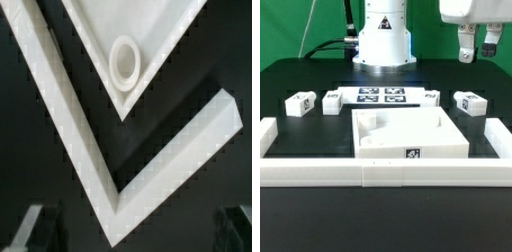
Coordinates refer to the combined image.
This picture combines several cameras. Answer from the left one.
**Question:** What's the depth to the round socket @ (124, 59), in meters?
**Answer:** The depth is 0.210 m.

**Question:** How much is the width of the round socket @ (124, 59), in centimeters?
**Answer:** 3.2 cm, roughly.

